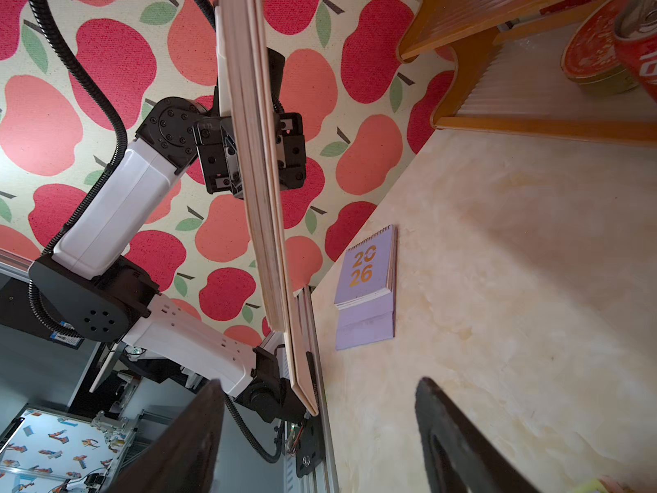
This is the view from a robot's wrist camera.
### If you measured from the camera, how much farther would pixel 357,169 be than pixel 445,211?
approx. 207 mm

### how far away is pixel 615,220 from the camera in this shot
approx. 276 mm

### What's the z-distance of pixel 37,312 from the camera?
approx. 329 mm

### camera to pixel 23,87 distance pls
approx. 488 mm

